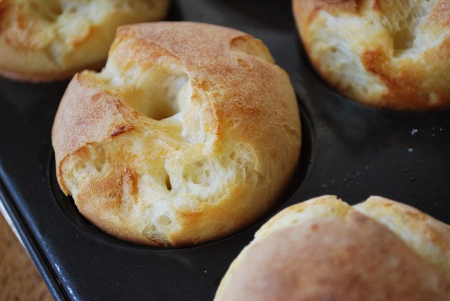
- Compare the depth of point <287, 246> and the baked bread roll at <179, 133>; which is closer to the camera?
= point <287, 246>
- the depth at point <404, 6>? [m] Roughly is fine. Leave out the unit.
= 0.27
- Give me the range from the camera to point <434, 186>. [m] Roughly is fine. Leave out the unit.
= 0.25
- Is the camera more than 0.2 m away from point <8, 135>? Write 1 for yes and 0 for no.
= 1
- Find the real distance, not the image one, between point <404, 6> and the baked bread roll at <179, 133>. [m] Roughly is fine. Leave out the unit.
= 0.08
